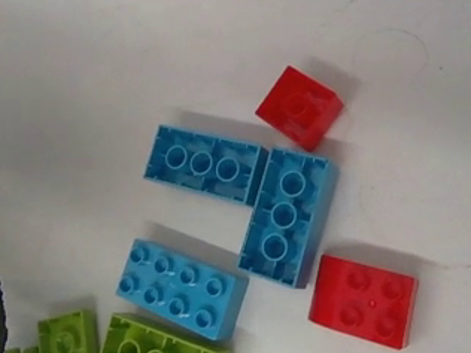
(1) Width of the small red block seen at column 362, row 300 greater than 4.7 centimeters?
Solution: No
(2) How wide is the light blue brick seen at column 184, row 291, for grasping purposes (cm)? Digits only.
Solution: 3.2
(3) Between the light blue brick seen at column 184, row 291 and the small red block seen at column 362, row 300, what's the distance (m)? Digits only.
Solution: 0.090
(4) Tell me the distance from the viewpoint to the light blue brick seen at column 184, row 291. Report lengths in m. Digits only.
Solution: 0.297
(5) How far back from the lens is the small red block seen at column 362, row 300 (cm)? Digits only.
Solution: 26.3
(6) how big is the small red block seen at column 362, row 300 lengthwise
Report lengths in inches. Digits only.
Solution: 1.8
